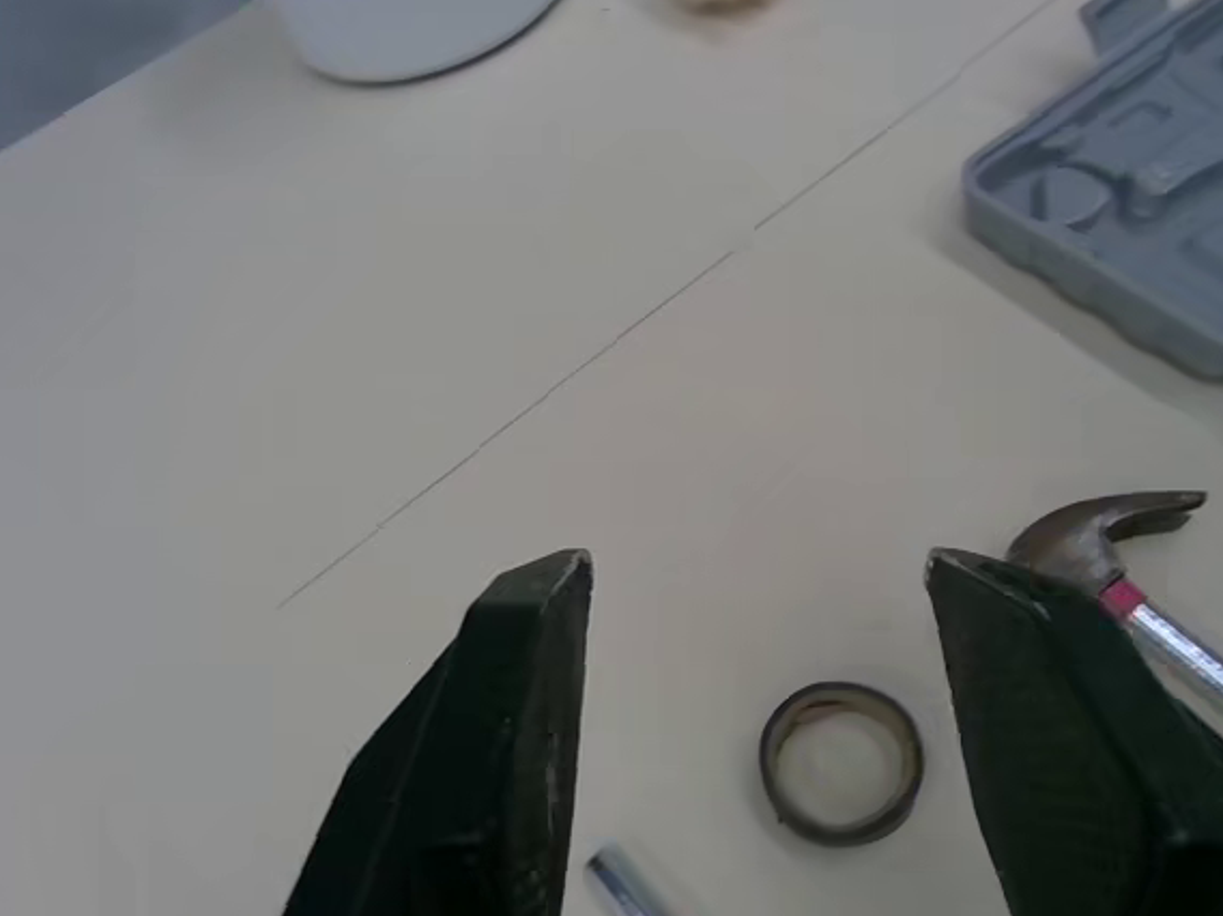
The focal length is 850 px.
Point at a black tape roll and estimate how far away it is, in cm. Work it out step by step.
Location: (817, 702)
Edge pixels: (841, 682), (841, 846)
Apparent size = 846 - 682 = 164 px
Actual size ≈ 4.2 cm
Distance from the camera = focal length * actual size / apparent size = 850 * 4.2 / 164 = 21.8 cm
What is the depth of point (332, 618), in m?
0.283
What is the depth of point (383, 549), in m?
0.293
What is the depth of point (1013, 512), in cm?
25.1
